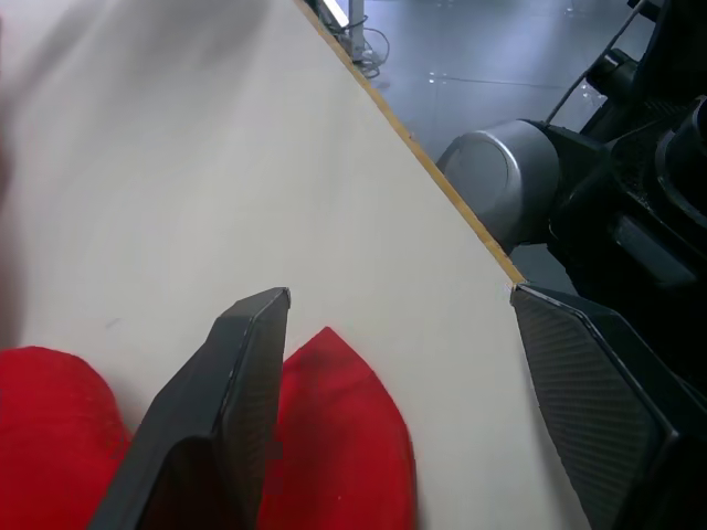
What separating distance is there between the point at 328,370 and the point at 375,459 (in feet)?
0.08

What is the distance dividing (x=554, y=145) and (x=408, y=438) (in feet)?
0.82

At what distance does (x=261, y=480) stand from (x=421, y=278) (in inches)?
2.87

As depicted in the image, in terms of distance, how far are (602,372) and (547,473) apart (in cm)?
3.6

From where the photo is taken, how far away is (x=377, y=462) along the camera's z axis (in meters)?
0.09

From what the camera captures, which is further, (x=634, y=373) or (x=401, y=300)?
(x=401, y=300)

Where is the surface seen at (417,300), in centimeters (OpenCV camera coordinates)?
(1.8, 1.0, 12.1)

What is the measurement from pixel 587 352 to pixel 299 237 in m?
0.09

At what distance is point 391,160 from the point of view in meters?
0.15

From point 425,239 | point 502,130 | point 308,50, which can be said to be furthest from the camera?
point 502,130

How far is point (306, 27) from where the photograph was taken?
0.711 feet

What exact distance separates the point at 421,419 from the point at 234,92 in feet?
0.52

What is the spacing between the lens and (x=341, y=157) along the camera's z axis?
0.16 m

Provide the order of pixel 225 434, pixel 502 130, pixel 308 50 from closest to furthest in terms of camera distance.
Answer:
pixel 225 434 → pixel 308 50 → pixel 502 130

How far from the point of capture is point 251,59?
0.666 feet

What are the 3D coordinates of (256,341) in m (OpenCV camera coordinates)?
(-0.016, 0.013, 0.071)

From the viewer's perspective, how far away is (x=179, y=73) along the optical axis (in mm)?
201

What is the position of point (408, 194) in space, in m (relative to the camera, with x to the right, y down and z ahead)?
(0.018, -0.023, 0.145)

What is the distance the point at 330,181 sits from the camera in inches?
6.00

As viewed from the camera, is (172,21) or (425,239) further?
(172,21)

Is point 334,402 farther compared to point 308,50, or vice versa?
point 308,50

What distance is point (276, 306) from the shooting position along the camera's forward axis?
0.273 feet

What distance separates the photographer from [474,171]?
303 millimetres
